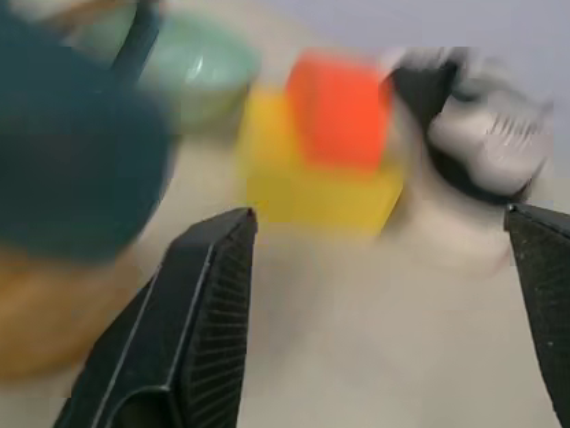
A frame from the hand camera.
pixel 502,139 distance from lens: 13.4 inches
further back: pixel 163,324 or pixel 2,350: pixel 2,350
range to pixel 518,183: 13.9 inches
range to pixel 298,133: 14.1 inches
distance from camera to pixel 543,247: 3.3 inches
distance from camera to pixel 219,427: 3.0 inches
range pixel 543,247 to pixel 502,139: 11.0 inches
